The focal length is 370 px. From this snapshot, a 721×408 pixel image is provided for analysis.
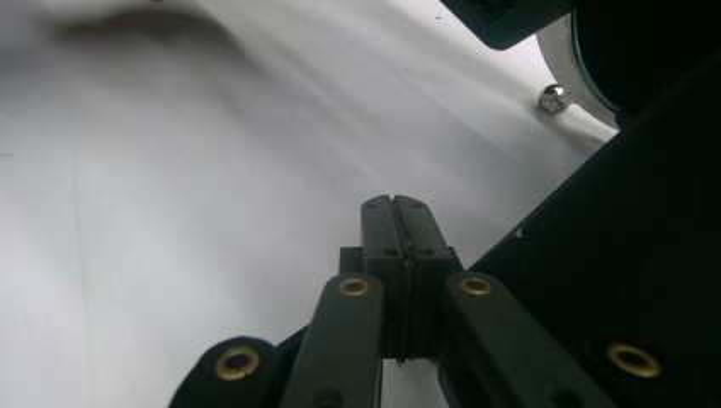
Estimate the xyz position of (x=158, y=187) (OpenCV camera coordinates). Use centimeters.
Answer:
(-6.4, -0.5, 11.7)

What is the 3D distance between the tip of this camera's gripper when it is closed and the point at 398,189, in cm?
1.9

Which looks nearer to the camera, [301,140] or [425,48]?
[301,140]

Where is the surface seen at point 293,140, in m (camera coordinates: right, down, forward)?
(-0.024, -0.023, 0.133)

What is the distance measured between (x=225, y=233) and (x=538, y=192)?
0.353 feet

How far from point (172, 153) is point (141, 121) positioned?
19 millimetres

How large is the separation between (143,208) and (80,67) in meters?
0.072

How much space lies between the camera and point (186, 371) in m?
0.091

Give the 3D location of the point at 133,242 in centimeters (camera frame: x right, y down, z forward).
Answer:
(-6.6, 1.1, 10.7)

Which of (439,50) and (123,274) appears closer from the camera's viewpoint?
(123,274)

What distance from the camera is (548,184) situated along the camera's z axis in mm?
135

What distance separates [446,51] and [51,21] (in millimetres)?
167

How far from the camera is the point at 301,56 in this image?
0.514 ft

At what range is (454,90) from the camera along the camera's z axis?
156 mm

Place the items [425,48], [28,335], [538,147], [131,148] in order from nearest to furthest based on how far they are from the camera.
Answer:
[28,335] → [131,148] → [538,147] → [425,48]

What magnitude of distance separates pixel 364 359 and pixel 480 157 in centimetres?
10.5

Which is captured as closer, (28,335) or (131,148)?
(28,335)

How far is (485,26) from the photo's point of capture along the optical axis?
0.099 m

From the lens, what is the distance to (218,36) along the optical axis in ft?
0.518

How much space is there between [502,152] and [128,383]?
13.8 cm

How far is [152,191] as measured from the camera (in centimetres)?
11.6

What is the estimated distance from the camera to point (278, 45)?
159 mm

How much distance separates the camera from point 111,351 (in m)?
0.092

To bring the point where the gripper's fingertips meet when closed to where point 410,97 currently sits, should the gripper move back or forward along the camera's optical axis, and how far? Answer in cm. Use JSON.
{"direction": "forward", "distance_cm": 3.9}

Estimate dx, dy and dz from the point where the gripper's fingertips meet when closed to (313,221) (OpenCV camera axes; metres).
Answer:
(-0.023, -0.001, 0.004)

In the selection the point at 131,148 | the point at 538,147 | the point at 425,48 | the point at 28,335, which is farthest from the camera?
the point at 425,48

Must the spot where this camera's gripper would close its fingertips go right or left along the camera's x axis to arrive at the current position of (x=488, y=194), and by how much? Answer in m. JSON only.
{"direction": "right", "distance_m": 0.037}
